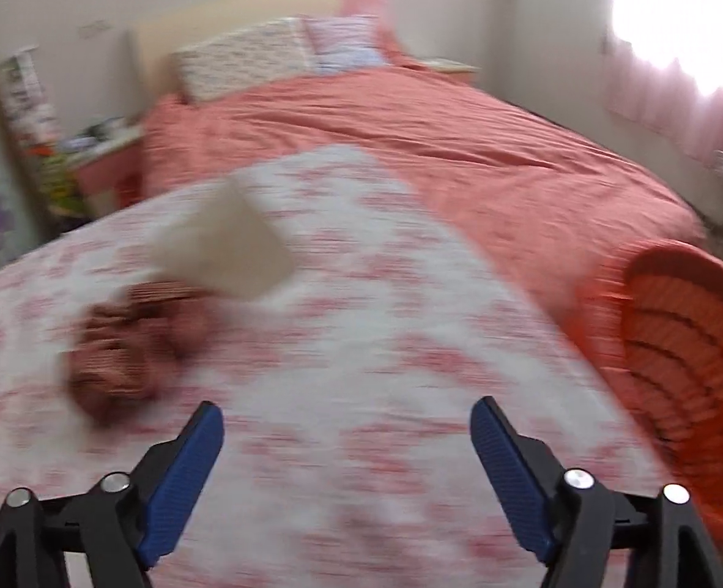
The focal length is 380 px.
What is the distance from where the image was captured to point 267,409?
182 millimetres

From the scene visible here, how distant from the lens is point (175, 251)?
0.234 m

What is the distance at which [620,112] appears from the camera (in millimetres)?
1801

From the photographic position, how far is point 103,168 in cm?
147.1

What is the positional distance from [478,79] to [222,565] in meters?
3.248

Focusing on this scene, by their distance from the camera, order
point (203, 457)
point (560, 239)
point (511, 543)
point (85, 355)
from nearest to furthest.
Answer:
point (203, 457), point (511, 543), point (85, 355), point (560, 239)

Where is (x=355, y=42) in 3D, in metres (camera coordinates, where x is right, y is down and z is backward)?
(-0.024, -1.440, -1.816)

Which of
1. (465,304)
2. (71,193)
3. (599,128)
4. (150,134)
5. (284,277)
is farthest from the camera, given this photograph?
(599,128)

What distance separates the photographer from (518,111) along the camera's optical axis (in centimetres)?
133.4

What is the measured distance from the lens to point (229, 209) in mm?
217

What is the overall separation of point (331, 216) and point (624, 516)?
0.285 metres

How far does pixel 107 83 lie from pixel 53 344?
2.096 m

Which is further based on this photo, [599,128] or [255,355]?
[599,128]

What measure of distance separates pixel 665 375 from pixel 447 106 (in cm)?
130.6

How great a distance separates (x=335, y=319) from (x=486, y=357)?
0.297 feet

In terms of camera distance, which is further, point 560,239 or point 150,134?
point 150,134

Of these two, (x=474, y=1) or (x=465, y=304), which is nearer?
(x=465, y=304)

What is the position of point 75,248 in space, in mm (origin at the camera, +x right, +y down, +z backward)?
(-294, -50, -306)

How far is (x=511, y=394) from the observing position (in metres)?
0.182

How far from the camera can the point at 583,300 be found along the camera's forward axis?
238 mm

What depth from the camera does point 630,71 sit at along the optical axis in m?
1.587

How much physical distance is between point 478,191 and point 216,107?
1294 mm

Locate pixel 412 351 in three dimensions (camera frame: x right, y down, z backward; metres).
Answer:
(0.028, 0.031, -0.205)
